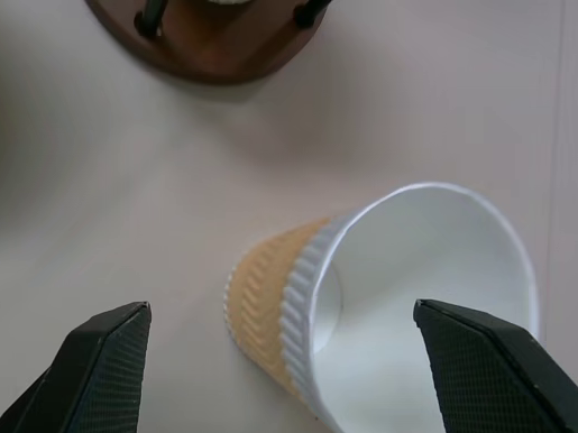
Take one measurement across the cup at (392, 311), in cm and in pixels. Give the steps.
True size ≈ 7.5 cm
Endpoints: (308, 406), (490, 203)
Size in the image = sqrt((490 - 308)^2 + (406 - 203)^2) = 273 px
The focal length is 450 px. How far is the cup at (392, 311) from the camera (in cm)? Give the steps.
Depth = focal length * true size / size in the image = 450 * 7.5 / 273 = 12.4 cm
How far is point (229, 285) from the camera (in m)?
0.181
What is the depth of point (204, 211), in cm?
18.7
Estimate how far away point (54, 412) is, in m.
0.061
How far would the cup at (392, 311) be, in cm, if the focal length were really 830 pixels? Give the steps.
Depth = focal length * true size / size in the image = 830 * 7.5 / 273 = 22.8 cm
